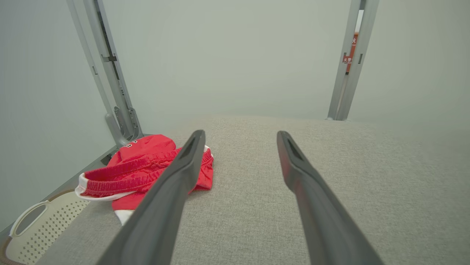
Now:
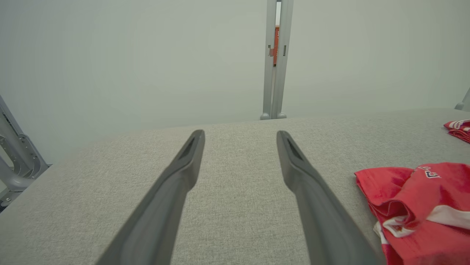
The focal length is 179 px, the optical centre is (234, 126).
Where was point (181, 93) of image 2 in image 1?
[255, 90]
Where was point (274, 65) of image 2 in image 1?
[347, 73]
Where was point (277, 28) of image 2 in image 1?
[355, 35]
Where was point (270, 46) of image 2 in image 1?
[346, 53]
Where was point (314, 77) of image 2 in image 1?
[389, 87]
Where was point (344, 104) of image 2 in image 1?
[420, 120]
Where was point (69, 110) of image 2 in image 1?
[167, 94]
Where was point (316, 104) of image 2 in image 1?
[387, 115]
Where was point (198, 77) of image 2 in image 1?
[272, 78]
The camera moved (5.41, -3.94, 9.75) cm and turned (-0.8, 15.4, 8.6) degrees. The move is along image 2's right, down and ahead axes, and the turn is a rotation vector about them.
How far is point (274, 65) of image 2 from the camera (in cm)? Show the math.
Same point in image 1: (347, 73)
Lens distortion: small
Corrected for the turn = (347, 73) rotated by (0.8, -15.4, -8.6) degrees = (281, 65)
Parallax in x = 281 - 274 = 7 px, too small to triangulate
Depth ~ 65.8 cm
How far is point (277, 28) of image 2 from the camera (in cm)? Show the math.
Same point in image 1: (355, 35)
Lens distortion: small
Corrected for the turn = (355, 35) rotated by (0.8, -15.4, -8.6) degrees = (282, 31)
Parallax in x = 282 - 277 = 5 px, too small to triangulate
Depth ~ 59.4 cm
